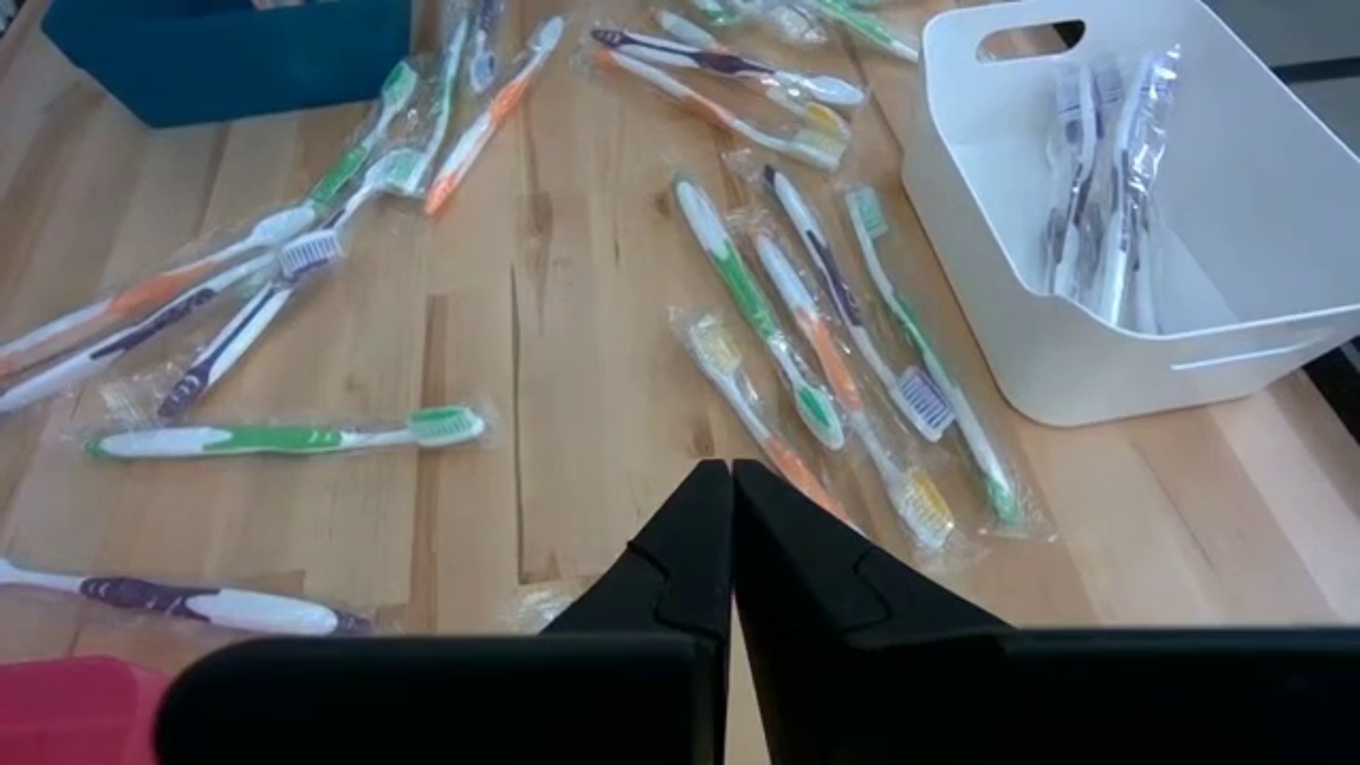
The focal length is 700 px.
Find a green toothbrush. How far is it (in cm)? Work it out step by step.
Pixel: (440, 426)
Edges: (90, 454), (484, 423)
Apparent size = √((484 - 90)² + (454 - 423)²) = 395 px
Actual size ≈ 18.3 cm
Distance = focal length · actual size / apparent size = 700 · 18.3 / 395 = 32.4 cm
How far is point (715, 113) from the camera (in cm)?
40.7
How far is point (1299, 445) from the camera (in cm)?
29.1
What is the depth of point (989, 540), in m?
0.272
